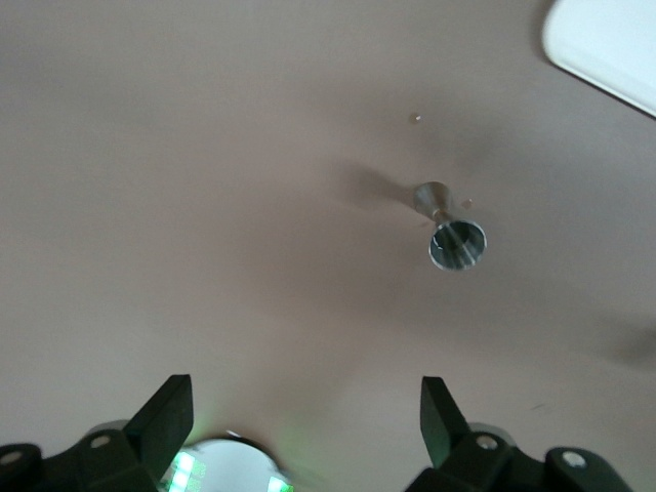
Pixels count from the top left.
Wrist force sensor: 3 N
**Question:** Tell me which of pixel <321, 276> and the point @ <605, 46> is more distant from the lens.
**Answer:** pixel <321, 276>

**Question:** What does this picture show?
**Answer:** A black two-fingered gripper faces a pale surface with a shiny metal double-ended cup lying on it, a few small droplets nearby, a white object in the upper right corner and a rounded object with green reflections at the bottom edge.

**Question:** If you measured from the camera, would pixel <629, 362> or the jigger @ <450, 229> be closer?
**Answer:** the jigger @ <450, 229>

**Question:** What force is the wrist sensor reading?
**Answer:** The wrist force sensor reads 3 N.

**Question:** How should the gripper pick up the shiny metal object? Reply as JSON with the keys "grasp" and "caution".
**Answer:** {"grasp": "close the fingers gently around its narrow middle", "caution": "the smooth metal may slip or roll, so lift it slowly"}

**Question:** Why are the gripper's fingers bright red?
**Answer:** They aren't red; they're black.

